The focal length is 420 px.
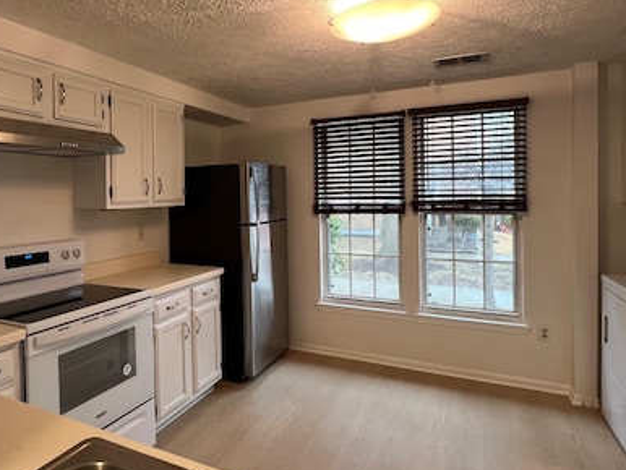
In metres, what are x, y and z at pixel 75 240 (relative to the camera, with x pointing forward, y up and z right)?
(2.53, -0.03, -1.54)

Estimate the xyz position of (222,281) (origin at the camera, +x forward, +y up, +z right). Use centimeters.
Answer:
(327, -35, -73)

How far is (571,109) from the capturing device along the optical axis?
3145mm

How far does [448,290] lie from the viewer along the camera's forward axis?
3655 millimetres

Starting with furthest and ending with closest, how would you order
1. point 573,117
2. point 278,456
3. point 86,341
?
point 573,117, point 278,456, point 86,341

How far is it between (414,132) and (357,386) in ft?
6.75

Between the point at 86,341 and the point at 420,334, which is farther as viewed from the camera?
the point at 420,334

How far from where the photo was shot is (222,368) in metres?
3.32

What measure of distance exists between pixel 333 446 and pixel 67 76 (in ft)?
8.54

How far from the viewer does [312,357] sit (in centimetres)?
390

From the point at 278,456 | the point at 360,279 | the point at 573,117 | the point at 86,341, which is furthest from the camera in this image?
the point at 360,279

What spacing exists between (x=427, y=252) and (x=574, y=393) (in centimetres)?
135

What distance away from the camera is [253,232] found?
3248mm

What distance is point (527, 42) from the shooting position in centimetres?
255

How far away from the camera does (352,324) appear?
3.85 m

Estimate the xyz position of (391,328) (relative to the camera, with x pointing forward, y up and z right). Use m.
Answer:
(3.75, -0.78, 0.64)

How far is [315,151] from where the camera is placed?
3785 mm

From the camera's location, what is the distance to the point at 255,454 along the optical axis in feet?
7.97

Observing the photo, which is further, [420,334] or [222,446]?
[420,334]

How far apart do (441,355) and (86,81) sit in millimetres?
3280

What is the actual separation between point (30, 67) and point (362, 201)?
2639 mm

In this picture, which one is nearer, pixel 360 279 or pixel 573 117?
pixel 573 117

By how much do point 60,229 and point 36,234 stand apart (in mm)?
172
